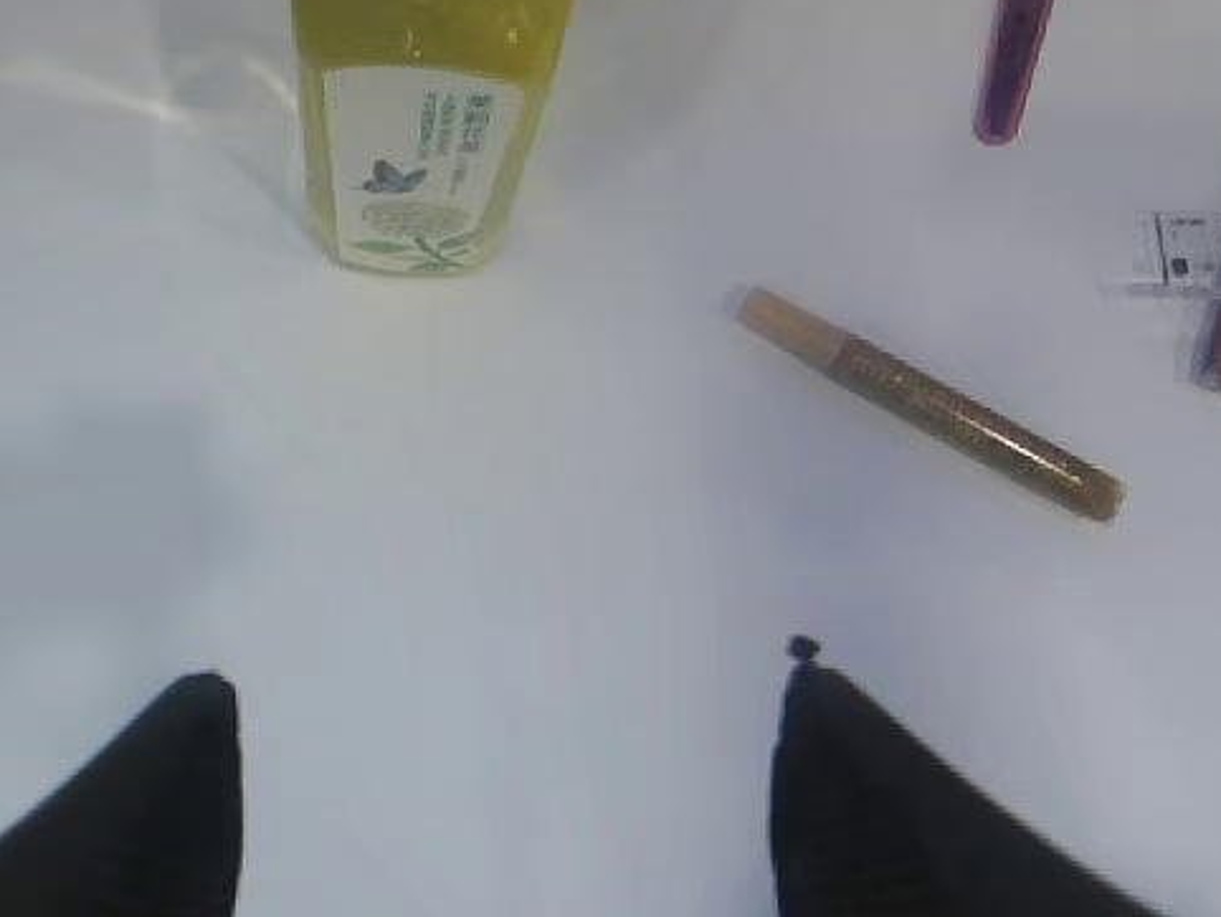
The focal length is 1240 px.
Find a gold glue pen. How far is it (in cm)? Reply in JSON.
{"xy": [925, 404], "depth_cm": 38.2}
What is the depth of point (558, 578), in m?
0.368
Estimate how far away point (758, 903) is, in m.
0.355
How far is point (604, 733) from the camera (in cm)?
36.0
